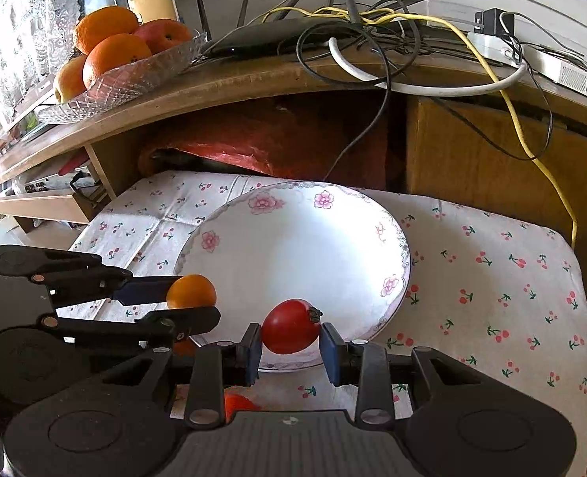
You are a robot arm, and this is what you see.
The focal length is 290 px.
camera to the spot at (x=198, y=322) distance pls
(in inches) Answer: approximately 6.3 inches
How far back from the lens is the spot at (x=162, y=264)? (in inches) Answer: approximately 10.8 inches
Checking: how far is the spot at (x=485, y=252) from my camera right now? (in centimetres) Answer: approximately 21.6 centimetres
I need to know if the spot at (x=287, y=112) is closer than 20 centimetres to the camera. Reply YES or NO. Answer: NO
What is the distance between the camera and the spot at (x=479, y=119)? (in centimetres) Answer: approximately 19.6 centimetres
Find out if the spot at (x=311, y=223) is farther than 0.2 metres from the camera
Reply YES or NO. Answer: YES
